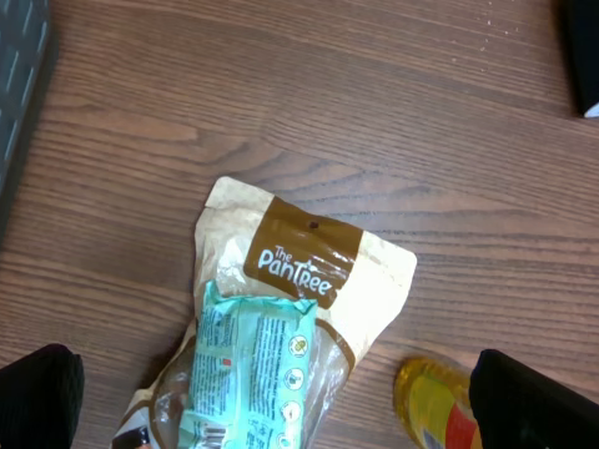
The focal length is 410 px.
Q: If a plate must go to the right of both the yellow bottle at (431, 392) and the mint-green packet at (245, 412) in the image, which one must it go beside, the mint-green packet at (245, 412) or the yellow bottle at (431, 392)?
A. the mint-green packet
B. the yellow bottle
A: B
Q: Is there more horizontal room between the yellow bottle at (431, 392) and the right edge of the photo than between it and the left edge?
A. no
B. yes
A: A
